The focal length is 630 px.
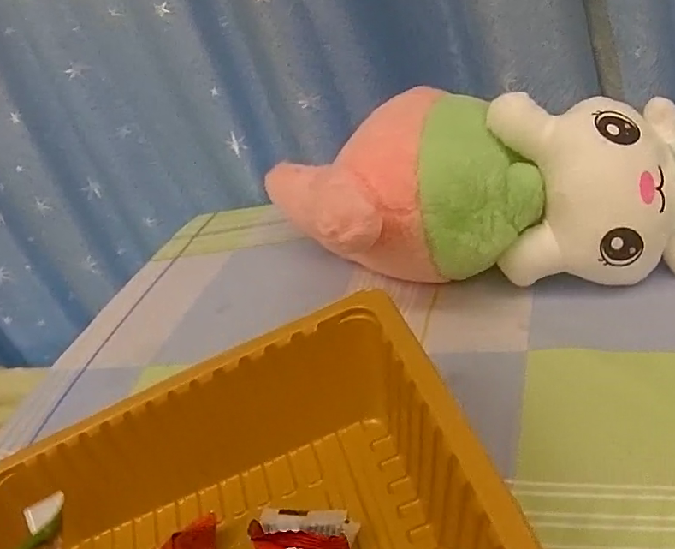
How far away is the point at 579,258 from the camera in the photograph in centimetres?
39.1

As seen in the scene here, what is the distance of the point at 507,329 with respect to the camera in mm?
405

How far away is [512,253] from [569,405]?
0.117 metres

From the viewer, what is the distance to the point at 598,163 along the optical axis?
369mm

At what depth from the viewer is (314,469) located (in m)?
0.345

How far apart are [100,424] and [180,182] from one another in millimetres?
508

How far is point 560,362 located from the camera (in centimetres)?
36.3

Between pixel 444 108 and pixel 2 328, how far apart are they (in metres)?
1.007

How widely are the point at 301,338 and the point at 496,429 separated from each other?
117mm

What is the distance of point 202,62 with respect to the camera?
26.55 inches

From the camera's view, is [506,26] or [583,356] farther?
[506,26]

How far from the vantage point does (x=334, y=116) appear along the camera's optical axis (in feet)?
2.260

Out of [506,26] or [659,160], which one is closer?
[659,160]

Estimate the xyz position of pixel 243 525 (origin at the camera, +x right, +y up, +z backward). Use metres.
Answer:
(-0.051, -0.135, -0.327)

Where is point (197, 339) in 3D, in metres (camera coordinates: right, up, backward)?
(-0.114, -0.052, -0.515)

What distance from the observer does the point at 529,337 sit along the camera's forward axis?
0.392 meters

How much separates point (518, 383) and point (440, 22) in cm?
45.6

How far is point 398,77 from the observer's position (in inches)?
26.85

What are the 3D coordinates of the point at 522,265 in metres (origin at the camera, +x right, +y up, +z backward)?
(0.121, 0.010, -0.414)

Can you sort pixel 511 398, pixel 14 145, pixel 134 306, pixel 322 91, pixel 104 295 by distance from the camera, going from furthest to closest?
pixel 104 295 → pixel 14 145 → pixel 322 91 → pixel 134 306 → pixel 511 398

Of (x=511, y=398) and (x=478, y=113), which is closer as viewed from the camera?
(x=511, y=398)

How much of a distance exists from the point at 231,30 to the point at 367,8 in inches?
5.71

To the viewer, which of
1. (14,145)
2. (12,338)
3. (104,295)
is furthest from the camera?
(12,338)
